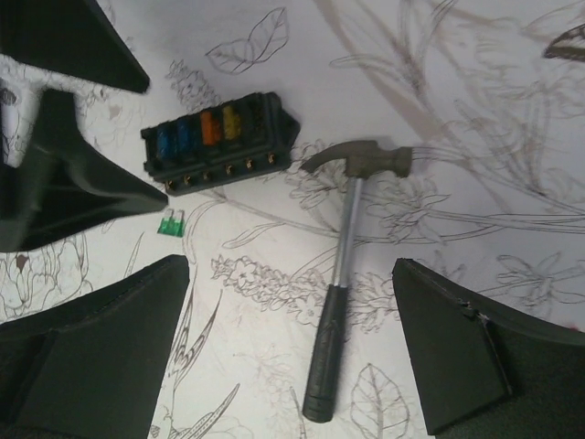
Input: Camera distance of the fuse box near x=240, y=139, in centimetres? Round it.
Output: Approximately 21 cm.
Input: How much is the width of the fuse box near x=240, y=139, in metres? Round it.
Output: Roughly 0.05 m.
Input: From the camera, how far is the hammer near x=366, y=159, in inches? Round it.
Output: That's 8 in.
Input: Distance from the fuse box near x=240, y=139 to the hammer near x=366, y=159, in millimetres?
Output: 75 mm
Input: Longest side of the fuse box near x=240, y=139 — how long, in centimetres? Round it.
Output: Probably 10 cm.
